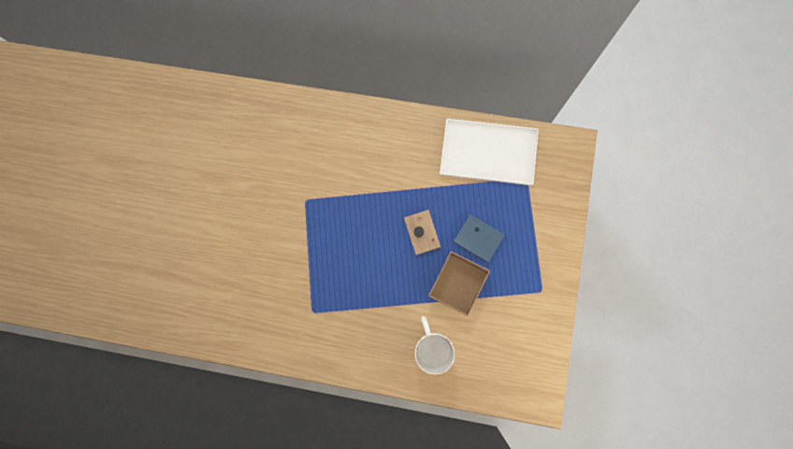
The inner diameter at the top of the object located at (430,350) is 2.9 inches.
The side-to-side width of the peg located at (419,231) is 0.9 inches.
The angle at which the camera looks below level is 81 degrees.
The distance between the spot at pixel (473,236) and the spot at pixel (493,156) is 7.2 inches.
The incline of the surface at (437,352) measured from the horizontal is 0 degrees.
